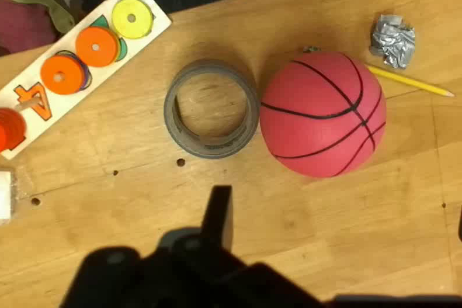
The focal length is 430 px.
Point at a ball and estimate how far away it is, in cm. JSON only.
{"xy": [323, 115], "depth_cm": 35.2}
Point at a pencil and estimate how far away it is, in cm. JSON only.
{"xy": [408, 80], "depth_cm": 46.8}
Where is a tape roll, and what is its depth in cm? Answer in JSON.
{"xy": [211, 151], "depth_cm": 43.0}
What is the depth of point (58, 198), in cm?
45.9
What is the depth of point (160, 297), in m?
0.112
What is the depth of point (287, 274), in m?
0.527
